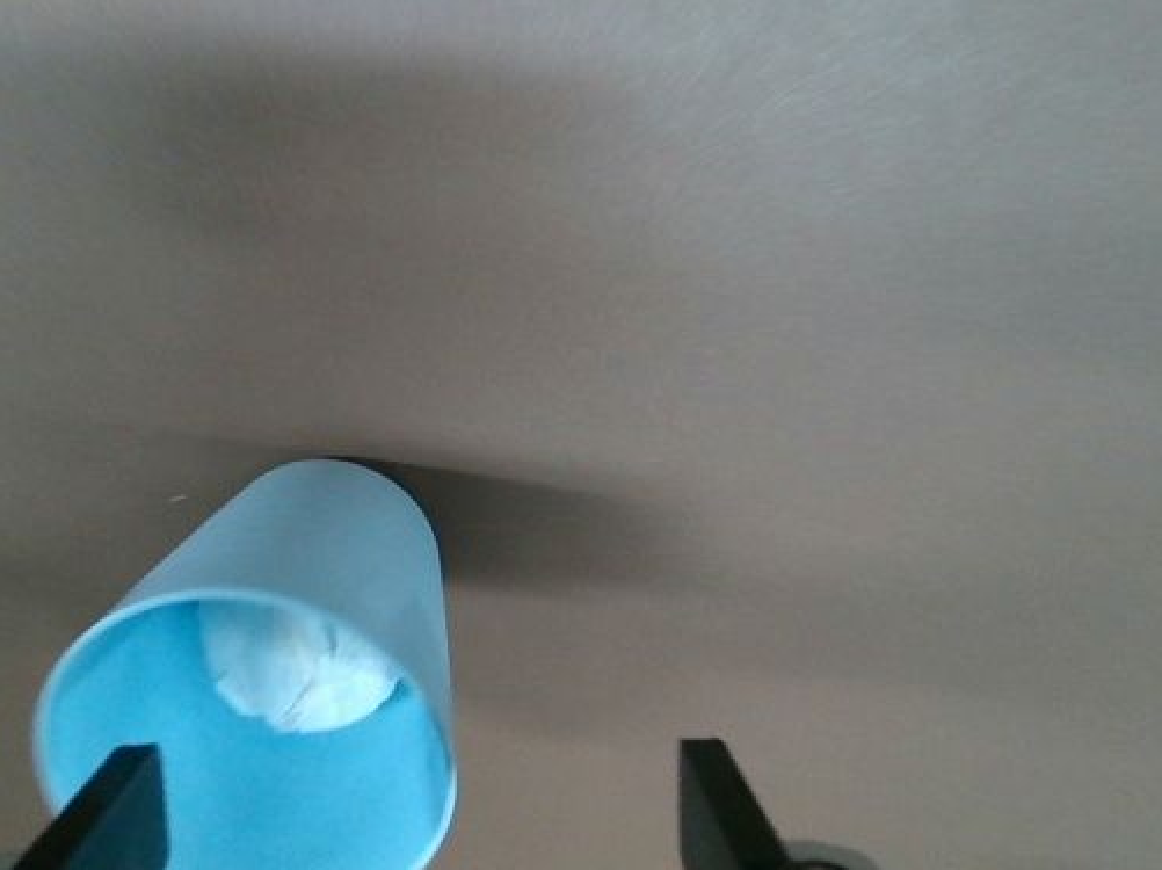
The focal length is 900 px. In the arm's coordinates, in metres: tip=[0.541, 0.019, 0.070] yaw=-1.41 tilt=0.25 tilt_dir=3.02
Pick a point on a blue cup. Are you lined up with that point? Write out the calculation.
Blue cup: pixel (300, 831)
Spot straight below the gripper: (456, 567)
Gap right in the image ≈ -0.028 m
Gap up in the image ≈ -0.031 m
Image right, in the arm's axes = (cos(yaw), sin(yaw)) = (cos(-1.41), sin(-1.41)) = (0.160, -0.987)
Image up, in the arm's axes = (-sin(yaw), cos(yaw)) = (0.987, 0.160)
Move = gap right × image right + gap up × image up = -0.028 × (0.160, -0.987) + (-0.031) × (0.987, 0.160) = (-0.035, 0.023) m
Target = tip + move = (0.541, 0.019) + (-0.035, 0.023) = (0.506, 0.042) m
Distance to move = √((-0.035)² + 0.023²) = 0.042 m
Lined up (within 0.02 m)? 0.042 ≥ 0.02, so no
